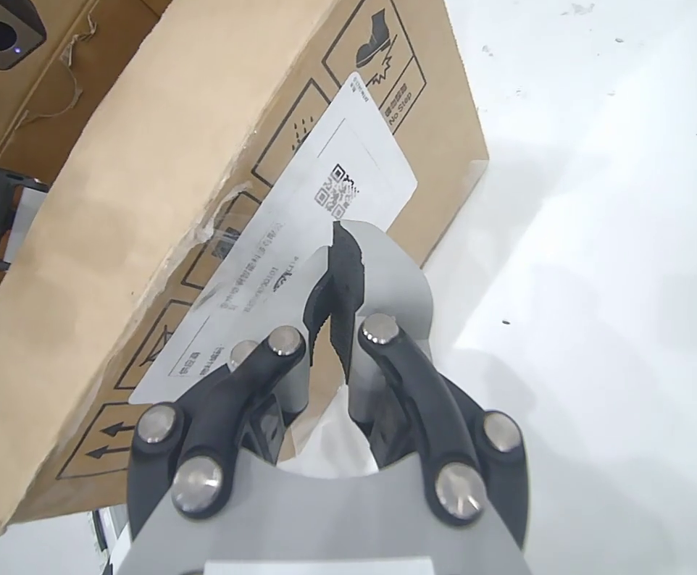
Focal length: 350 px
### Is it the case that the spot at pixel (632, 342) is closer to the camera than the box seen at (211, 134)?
No

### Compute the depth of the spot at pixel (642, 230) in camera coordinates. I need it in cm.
17.0

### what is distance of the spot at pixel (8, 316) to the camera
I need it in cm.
12.6

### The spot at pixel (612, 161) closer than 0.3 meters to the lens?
Yes

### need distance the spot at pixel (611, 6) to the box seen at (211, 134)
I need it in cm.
27.1

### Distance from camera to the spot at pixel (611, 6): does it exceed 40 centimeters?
No

